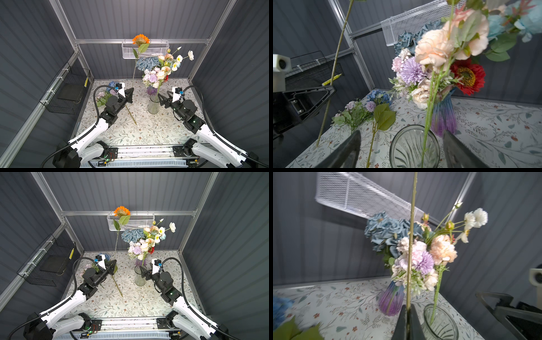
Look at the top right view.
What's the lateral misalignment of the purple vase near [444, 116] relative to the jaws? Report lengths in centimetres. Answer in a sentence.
I'd say 15.4 cm right.

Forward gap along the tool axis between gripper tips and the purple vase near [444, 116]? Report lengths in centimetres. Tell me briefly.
About 19.0 cm, forward only.

